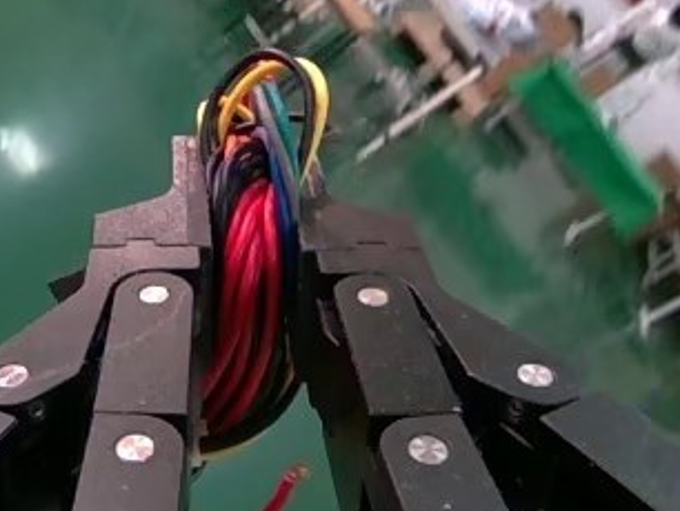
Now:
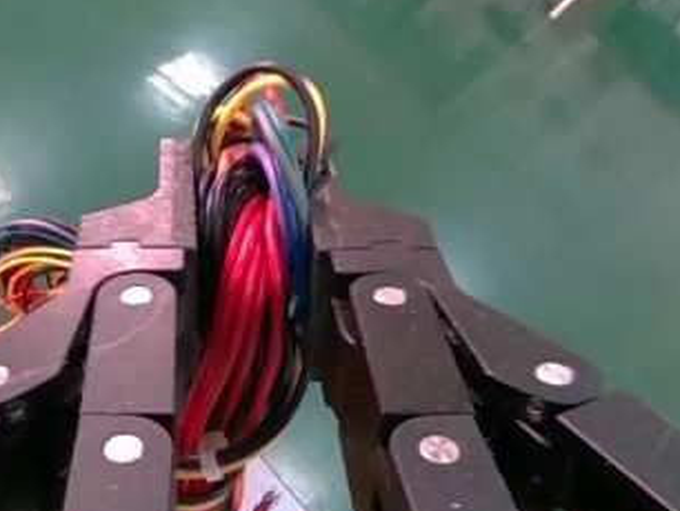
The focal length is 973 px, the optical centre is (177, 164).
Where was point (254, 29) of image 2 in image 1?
[81, 132]
